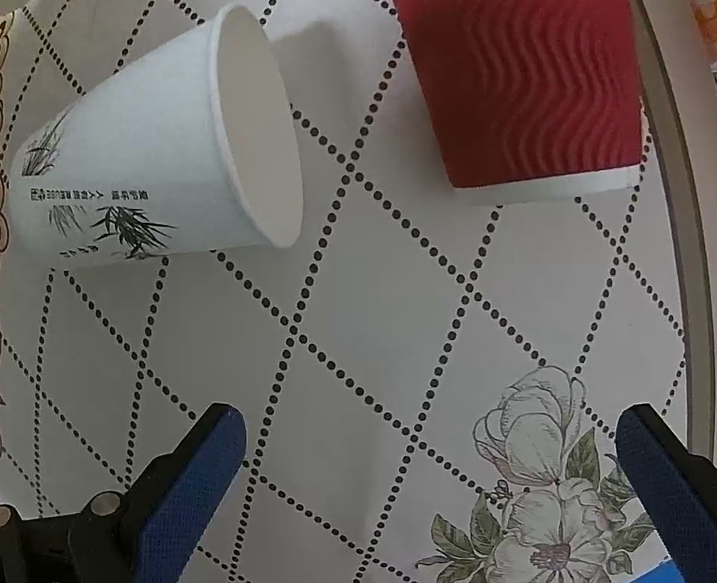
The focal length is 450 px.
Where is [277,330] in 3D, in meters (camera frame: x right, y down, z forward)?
(-0.035, 0.016, 0.188)

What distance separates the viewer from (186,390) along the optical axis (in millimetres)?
191

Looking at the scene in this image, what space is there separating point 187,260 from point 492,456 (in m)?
0.164

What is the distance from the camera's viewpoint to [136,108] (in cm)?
10.8

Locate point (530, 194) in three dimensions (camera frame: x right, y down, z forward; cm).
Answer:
(5.0, -2.9, 12.2)

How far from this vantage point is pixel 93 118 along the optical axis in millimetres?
114

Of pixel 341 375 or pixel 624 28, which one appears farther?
pixel 341 375

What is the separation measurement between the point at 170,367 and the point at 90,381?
50 mm

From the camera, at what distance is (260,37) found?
0.465 feet

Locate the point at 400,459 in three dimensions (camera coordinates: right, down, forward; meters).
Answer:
(0.017, 0.077, 0.193)

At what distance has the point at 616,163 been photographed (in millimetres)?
113

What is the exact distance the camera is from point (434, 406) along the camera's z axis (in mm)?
191

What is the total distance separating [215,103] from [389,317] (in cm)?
11.5

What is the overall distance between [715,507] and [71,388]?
25.2 cm

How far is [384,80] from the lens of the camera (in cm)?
17.7

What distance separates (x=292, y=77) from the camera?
0.582 feet

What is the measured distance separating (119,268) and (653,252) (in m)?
0.255

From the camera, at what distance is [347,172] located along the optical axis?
18.2 centimetres

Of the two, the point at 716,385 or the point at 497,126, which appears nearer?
the point at 497,126

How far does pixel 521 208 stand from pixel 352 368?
10.1 cm

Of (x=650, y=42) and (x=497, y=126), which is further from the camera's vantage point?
(x=650, y=42)
